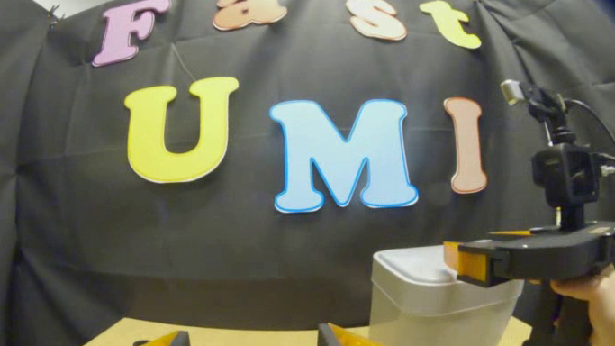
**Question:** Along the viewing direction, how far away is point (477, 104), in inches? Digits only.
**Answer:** 37.5

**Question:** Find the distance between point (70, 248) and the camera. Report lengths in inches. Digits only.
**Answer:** 27.2

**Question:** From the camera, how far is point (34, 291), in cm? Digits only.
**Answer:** 63.7

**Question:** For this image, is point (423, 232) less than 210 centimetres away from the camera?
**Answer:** yes

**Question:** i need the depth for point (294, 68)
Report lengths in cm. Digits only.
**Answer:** 87.1

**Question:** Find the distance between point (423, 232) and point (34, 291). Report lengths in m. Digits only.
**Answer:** 1.454

